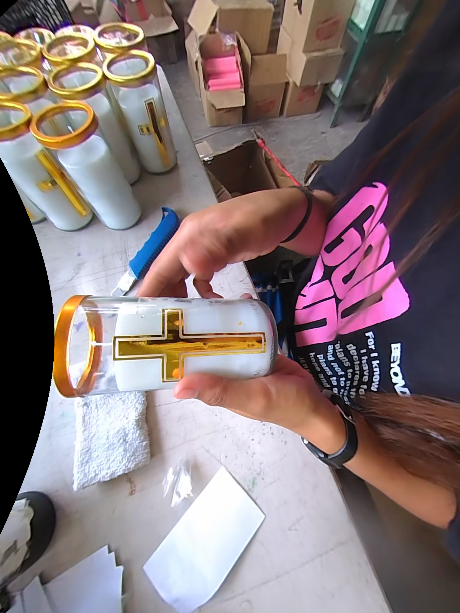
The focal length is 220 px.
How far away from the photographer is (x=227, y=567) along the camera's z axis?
0.203 meters

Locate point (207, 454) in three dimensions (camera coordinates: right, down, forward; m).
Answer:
(-0.025, 0.165, 0.245)

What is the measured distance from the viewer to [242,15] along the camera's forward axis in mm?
1501

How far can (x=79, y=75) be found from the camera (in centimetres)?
31.0

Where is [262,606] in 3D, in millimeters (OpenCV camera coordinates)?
(29, 271, 198)

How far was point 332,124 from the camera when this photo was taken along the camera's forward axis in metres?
1.682

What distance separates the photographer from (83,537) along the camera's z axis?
21.5cm

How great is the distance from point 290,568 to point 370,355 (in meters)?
0.219

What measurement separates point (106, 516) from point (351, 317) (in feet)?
1.098

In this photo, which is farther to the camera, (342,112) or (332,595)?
(342,112)

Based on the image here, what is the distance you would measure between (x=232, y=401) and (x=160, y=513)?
178 mm

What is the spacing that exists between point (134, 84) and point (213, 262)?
1.095ft

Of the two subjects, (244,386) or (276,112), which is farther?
(276,112)

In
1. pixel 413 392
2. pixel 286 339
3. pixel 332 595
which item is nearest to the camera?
pixel 413 392

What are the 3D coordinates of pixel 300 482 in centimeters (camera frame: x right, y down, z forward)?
(7.6, 18.9, 23.6)

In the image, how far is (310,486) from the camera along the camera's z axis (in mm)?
235

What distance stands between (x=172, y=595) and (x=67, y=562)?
10.5cm

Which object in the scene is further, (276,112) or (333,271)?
(276,112)

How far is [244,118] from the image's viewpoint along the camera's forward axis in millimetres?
1622

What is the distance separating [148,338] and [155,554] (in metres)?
0.224

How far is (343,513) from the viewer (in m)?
0.226

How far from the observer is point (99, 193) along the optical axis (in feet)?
0.969

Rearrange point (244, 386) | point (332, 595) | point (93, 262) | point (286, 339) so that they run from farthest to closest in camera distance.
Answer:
1. point (286, 339)
2. point (93, 262)
3. point (332, 595)
4. point (244, 386)
